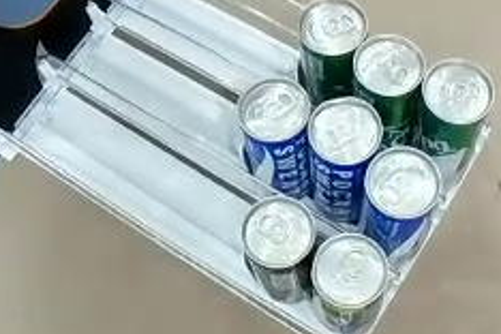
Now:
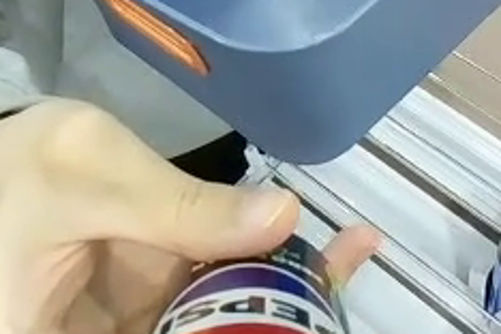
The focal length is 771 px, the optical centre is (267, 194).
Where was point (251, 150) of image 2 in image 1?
[44, 65]
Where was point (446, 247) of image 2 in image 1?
[216, 125]
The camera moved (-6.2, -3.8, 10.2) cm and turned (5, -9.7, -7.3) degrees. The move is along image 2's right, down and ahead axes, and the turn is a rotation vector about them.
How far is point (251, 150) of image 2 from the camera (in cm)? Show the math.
In image 1: (44, 65)
Lens distortion: too large to triangulate
Depth ≈ 63.9 cm
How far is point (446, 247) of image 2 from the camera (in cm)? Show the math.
In image 1: (216, 125)
Lens distortion: small
Without the rotation = (216, 125) rotated by (-5, 9.7, 7.3) degrees = (351, 195)
Disparity in x = 351 - 446 = -95 px
Pixels from centre = 351 - 267 = 84 px
Depth = (focal length · move right - pixels from centre · move ahead) / disparity = (771 · (-6.2) - 84 · 10.2) / (-95) = (-4780.2 - 856.8) / (-95) = -5637 / (-95) = 59.3 cm
